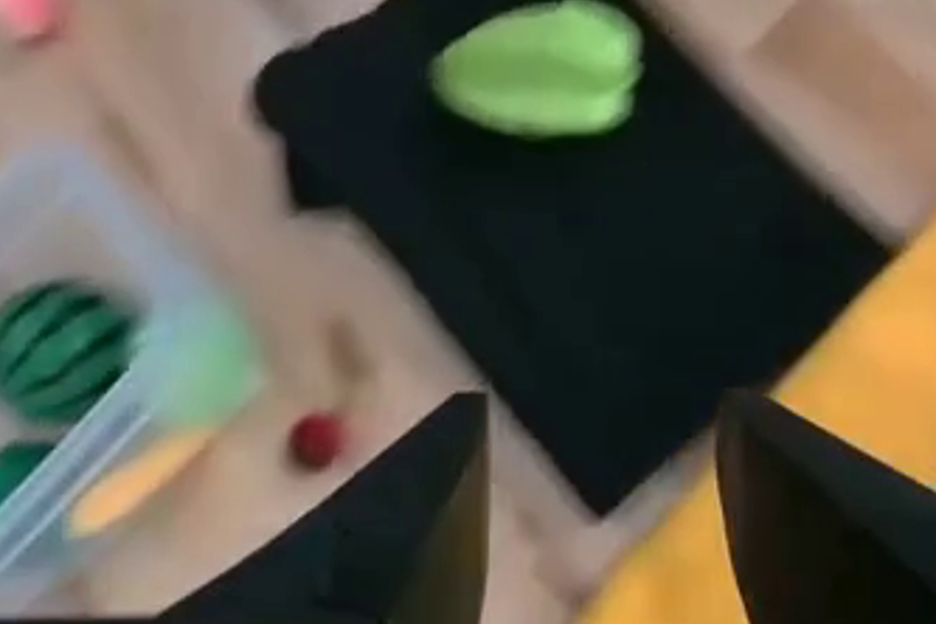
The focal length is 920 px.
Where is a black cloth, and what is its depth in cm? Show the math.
Position in the image: (633, 260)
Edge pixels: (433, 306), (690, 59)
Size in the image = sqrt((690 - 433)^2 + (306 - 59)^2) = 356 px
Real size ≈ 13.6 cm
Distance from the camera = focal length * real size / size in the image = 920 * 13.6 / 356 = 35.1 cm
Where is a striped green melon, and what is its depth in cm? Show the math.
Position in the image: (57, 330)
Edge pixels: (3, 399), (106, 296)
Size in the image = sqrt((106 - 3)^2 + (399 - 296)^2) = 146 px
Real size ≈ 5.4 cm
Distance from the camera = focal length * real size / size in the image = 920 * 5.4 / 146 = 34.0 cm
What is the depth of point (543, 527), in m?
0.326
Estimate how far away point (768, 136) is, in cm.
33.0
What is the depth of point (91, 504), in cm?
35.4
